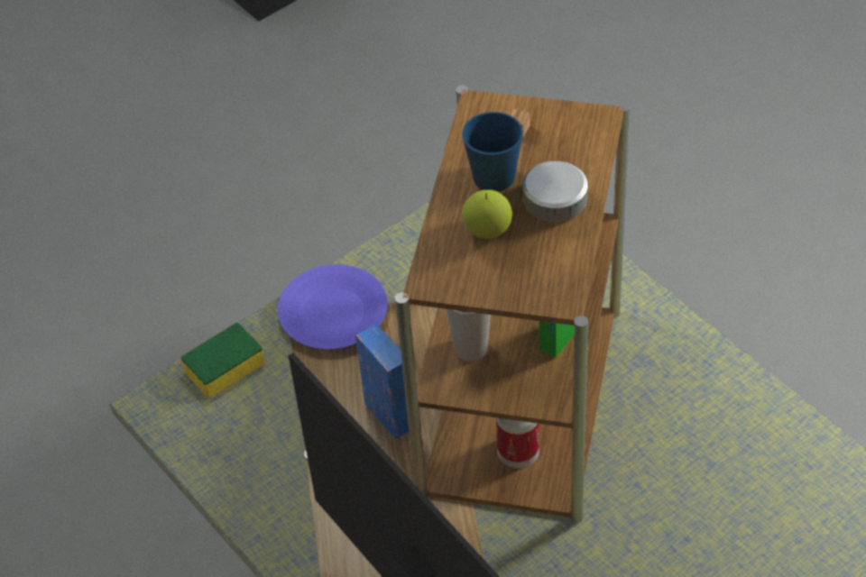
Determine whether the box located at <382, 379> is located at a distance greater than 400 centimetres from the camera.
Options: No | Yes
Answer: No
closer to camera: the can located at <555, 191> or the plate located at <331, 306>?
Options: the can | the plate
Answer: the can
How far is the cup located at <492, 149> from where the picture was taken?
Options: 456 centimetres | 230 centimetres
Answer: 230 centimetres
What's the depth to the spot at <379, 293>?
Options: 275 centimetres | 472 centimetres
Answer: 275 centimetres
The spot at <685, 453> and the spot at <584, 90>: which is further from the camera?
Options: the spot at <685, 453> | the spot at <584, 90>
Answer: the spot at <584, 90>
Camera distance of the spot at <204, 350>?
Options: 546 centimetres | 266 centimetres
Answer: 266 centimetres
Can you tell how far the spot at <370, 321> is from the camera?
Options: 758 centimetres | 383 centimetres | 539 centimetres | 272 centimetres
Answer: 272 centimetres
